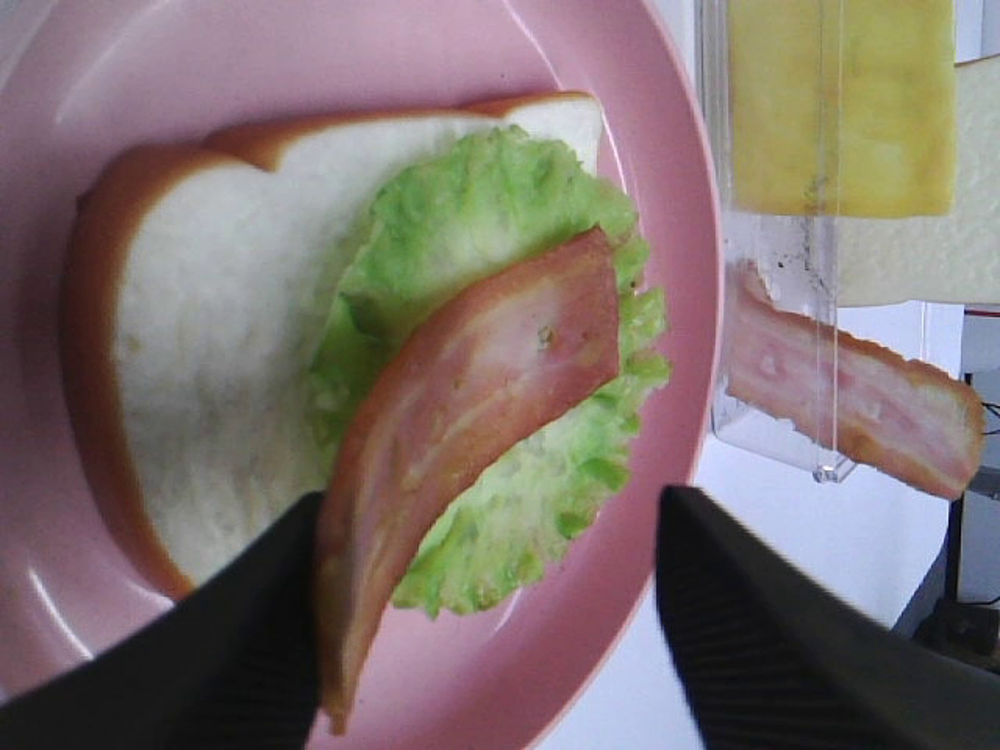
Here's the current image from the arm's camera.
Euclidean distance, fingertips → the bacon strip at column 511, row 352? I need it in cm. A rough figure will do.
It's 6 cm.
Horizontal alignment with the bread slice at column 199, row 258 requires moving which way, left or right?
Should be left.
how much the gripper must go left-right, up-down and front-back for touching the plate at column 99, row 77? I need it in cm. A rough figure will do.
Move 6 cm left, 7 cm up and 3 cm forward.
